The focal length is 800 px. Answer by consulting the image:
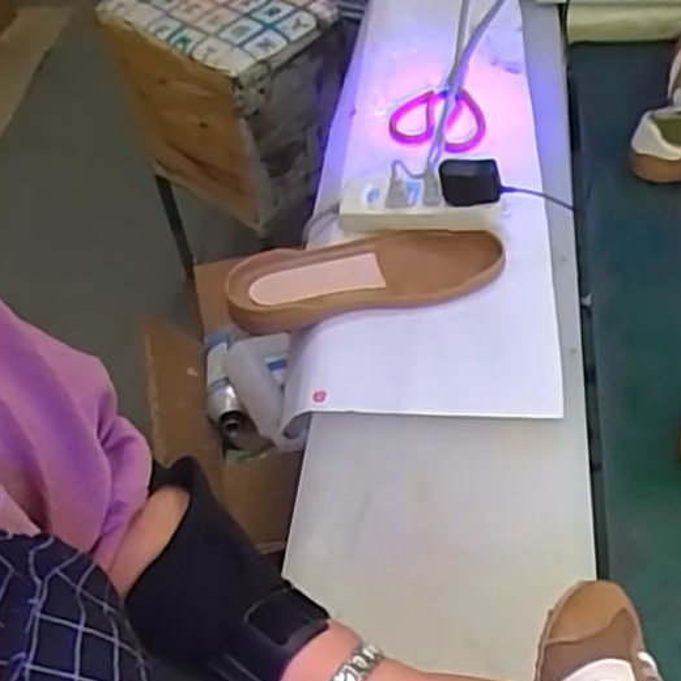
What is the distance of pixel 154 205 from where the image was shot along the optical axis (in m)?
1.763

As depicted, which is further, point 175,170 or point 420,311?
point 175,170

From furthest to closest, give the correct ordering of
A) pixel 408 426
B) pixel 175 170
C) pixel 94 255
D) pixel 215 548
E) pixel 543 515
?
pixel 94 255 → pixel 175 170 → pixel 408 426 → pixel 543 515 → pixel 215 548

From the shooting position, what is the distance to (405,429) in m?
0.711

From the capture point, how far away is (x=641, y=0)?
3.577ft

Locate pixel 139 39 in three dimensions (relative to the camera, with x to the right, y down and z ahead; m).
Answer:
(-0.346, -0.517, 1.370)

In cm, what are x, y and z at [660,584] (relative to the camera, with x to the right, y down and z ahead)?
(26.4, 20.1, 65.3)

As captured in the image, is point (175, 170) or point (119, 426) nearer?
point (119, 426)

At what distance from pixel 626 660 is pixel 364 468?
0.323 metres

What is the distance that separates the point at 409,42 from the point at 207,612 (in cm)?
90.8

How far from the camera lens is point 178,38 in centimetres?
133.6

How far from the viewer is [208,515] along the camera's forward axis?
0.402 metres

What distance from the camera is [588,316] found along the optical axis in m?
0.855

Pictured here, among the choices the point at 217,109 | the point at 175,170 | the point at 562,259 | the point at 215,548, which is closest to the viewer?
the point at 215,548

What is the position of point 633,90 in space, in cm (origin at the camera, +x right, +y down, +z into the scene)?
(39.3, -33.5, 104.5)

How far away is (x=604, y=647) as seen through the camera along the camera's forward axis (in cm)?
40.5

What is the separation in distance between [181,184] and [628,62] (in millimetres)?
928

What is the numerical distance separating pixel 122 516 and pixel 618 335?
0.582 metres

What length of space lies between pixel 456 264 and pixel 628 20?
1.829 ft

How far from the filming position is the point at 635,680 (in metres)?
0.394

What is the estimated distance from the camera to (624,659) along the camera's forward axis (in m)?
0.403

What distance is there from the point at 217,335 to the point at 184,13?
58.0 centimetres
